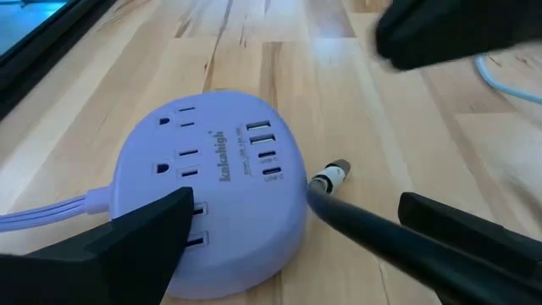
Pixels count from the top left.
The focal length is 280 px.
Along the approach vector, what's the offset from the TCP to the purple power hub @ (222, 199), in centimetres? 0.7 cm from the fingertips.
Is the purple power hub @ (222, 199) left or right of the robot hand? Left, judging by the image.
